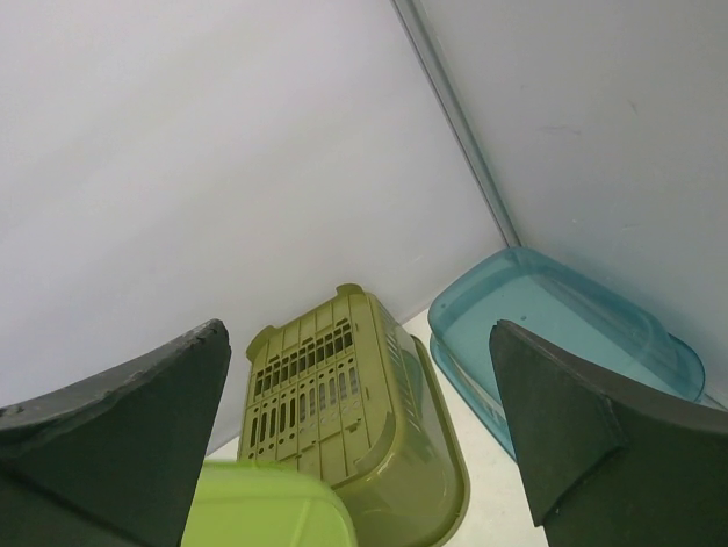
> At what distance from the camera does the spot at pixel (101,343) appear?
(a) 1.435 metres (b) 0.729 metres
b
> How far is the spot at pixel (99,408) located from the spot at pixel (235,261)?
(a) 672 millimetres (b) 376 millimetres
a
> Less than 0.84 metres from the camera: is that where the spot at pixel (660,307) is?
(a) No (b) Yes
b
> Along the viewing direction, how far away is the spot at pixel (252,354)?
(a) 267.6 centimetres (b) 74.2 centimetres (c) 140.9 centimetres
b
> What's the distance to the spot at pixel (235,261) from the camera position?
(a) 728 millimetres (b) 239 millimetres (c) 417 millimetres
a
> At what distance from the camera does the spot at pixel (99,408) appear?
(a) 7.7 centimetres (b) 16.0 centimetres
a
